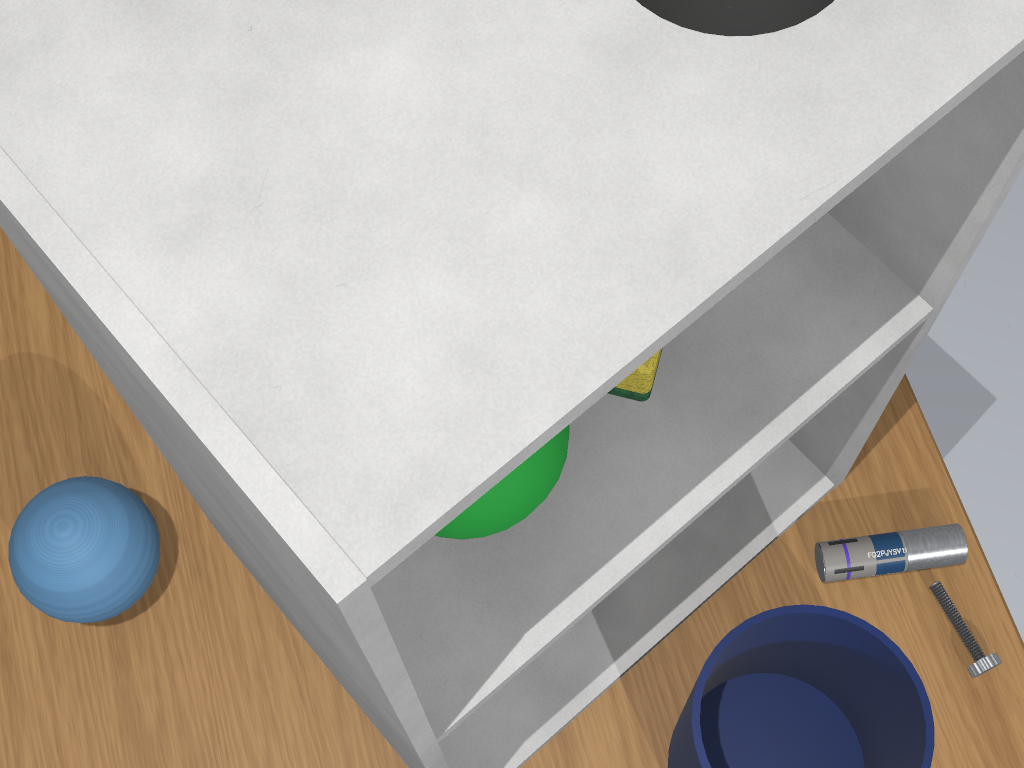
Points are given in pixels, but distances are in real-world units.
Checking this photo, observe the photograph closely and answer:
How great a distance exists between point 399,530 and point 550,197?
0.08 meters

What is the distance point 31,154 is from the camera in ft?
1.01

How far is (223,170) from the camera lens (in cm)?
30.6

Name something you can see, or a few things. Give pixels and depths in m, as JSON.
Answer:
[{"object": "ball", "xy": [84, 549], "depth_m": 0.603}, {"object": "bolt", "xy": [966, 636], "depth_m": 0.633}]

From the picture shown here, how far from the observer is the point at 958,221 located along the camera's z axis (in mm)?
448

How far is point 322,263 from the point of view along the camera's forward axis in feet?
0.97

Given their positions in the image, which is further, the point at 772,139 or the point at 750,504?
the point at 750,504

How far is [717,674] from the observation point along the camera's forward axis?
595mm

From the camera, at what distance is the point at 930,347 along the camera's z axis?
4.668 feet

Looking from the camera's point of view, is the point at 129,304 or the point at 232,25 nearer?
the point at 129,304

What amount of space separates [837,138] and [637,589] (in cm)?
37.0

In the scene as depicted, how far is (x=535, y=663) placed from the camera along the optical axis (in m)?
0.63

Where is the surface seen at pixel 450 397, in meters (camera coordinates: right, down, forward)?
(-0.012, 0.003, 0.284)

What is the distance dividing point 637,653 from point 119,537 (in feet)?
0.76

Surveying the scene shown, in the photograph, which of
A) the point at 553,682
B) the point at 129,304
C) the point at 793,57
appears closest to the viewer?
the point at 129,304

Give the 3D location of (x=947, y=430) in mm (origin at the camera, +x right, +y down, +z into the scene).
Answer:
(421, 45, 1388)

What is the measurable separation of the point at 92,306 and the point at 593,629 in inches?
15.28

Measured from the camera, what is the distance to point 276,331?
29.1 cm
